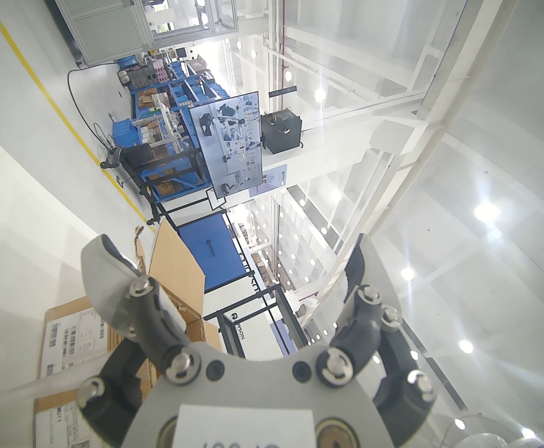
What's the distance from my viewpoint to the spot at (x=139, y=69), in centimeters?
about 408.3 cm

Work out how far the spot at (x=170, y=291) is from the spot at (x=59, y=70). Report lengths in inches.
about 102.9 in

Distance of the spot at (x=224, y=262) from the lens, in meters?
about 3.507 m

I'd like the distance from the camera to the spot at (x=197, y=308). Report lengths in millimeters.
about 521 mm

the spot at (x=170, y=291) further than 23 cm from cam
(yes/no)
yes

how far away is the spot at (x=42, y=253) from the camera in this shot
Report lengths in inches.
about 12.2 in

